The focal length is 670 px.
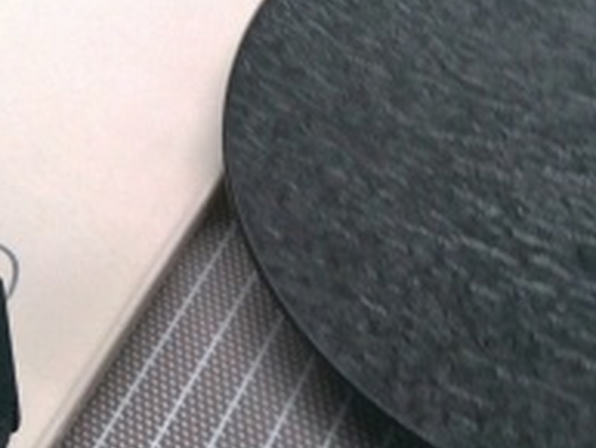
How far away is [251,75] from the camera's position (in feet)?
0.631

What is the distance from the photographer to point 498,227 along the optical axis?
17.9cm

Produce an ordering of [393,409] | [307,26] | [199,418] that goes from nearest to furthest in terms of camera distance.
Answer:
[393,409] → [199,418] → [307,26]

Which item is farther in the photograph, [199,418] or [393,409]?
[199,418]

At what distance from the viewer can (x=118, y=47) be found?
231 millimetres

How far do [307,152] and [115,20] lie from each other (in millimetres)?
101

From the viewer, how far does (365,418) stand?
0.167 metres

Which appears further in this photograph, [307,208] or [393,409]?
[307,208]

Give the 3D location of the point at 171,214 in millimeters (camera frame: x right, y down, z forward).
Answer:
(-37, -3, 197)

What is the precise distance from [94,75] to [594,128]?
15.7 centimetres

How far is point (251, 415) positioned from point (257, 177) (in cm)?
6.1

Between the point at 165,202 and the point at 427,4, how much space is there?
0.335 ft

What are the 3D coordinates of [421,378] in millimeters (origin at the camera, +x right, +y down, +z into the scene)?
(28, 35, 151)

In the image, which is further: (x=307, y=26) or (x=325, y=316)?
(x=307, y=26)

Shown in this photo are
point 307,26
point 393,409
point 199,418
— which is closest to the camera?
point 393,409

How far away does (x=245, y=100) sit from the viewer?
0.616ft

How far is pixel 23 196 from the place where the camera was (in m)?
0.202

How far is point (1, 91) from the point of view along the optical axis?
223 mm

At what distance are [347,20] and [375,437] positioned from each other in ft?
0.402

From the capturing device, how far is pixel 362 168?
18.4 centimetres

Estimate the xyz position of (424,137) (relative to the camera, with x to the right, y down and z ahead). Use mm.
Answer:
(35, -24, 191)

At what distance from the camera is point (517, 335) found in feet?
0.530

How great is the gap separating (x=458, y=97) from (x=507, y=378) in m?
0.085
